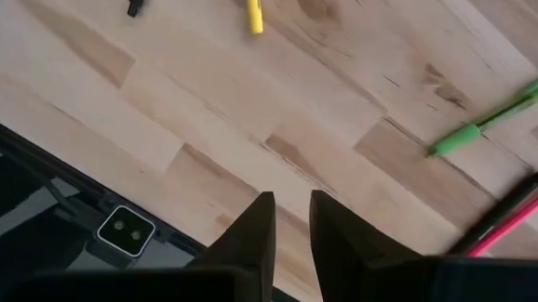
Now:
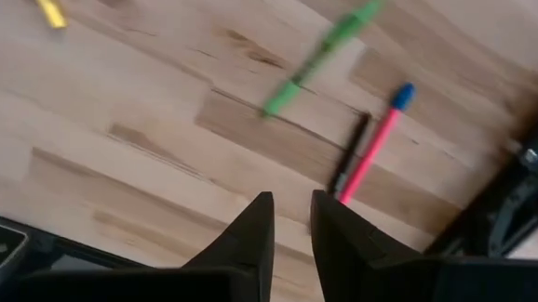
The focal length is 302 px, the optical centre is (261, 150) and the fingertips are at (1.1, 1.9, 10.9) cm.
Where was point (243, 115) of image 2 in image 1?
[406, 149]
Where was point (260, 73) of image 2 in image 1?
[441, 111]
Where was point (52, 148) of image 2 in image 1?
[203, 147]
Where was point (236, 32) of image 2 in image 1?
[433, 67]
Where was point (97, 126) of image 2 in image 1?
[254, 133]
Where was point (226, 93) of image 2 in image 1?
[397, 124]
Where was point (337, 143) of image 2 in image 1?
[493, 195]
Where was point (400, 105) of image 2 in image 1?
out of view
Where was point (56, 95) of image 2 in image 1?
[226, 97]
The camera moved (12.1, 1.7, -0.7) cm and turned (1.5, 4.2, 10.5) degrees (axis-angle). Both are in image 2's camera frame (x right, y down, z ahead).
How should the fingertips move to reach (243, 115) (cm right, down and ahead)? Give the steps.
In image 1: (406, 149)
Lens distortion: small
With the camera's turn undone = (406, 149) rotated by (-1.5, -4.2, -10.5) degrees = (378, 133)
Shift in x = 378 - 243 = 135 px
Pixels from centre = 378 - 261 = 117 px
Depth = (focal length * move right - pixels from centre * move ahead) / shift = (302 * 12.1 - 117 * (-0.7)) / 135 = (3654.2 - (-81.9)) / 135 = 3736.1 / 135 = 27.7 cm
Right of the camera = (x - centre x) * depth / focal length = (243 - 261) * 27.7 / 302 = -1.7 cm
Down from the camera = (y - centre y) * depth / focal length = (115 - 150) * 27.7 / 302 = -3.2 cm
From the fingertips = (right, down, depth) - fingertips = (-1.7, -3.2, 27.7) - (1.1, 1.9, 10.9) = (-2.8, -5.1, 16.8) cm
Between the fingers? no
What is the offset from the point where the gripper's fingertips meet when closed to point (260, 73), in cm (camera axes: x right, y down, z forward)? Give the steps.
In image 1: (441, 111)
Lens distortion: small
With the camera's turn undone = (441, 111) rotated by (-1.5, -4.2, -10.5) degrees = (403, 92)
Shift in x = 403 - 260 = 143 px
Pixels from centre = 403 - 261 = 142 px
Depth = (focal length * move right - pixels from centre * move ahead) / shift = (302 * 12.1 - 142 * (-0.7)) / 143 = (3654.2 - (-99.4)) / 143 = 3753.6 / 143 = 26.2 cm
Right of the camera = (x - centre x) * depth / focal length = (260 - 261) * 26.2 / 302 = -0.1 cm
Down from the camera = (y - centre y) * depth / focal length = (73 - 150) * 26.2 / 302 = -6.7 cm
From the fingertips = (right, down, depth) - fingertips = (-0.1, -6.7, 26.2) - (1.1, 1.9, 10.9) = (-1.2, -8.6, 15.3) cm
Between the fingers? no
